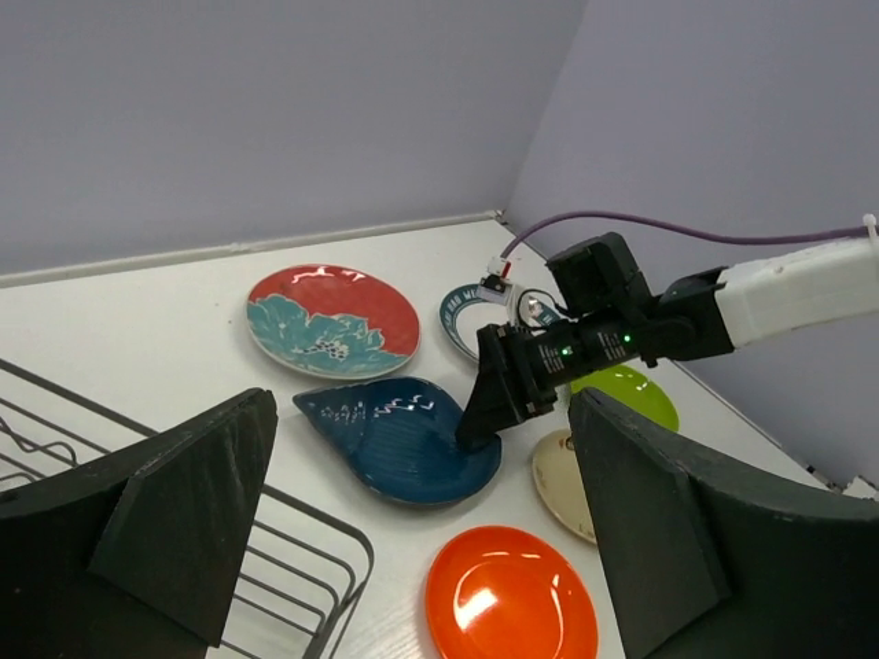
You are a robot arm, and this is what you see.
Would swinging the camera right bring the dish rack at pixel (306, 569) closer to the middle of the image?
no
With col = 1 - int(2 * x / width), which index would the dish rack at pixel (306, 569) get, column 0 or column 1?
column 1
